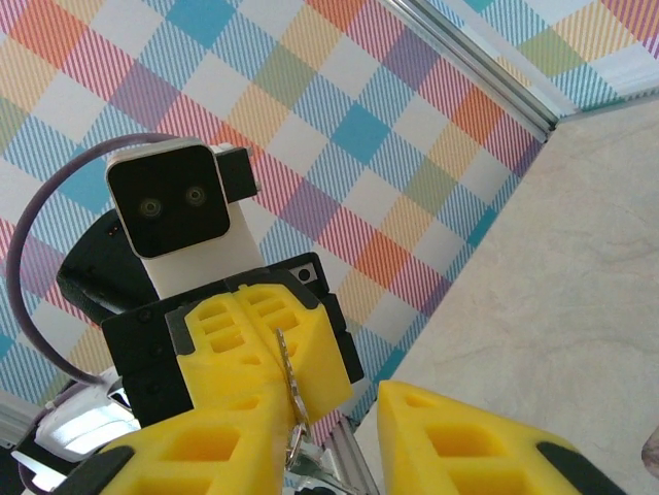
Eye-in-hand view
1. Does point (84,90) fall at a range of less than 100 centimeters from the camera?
yes
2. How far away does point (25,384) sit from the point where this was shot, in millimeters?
About 716 millimeters from the camera.
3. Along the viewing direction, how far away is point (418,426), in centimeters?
I'd say 7.0 centimeters.
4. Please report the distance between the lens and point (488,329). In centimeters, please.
It's about 60.3 centimeters away.
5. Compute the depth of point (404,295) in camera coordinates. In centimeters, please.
Around 82.0 centimeters.
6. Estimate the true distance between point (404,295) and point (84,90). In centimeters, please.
About 68.6 centimeters, straight-line.
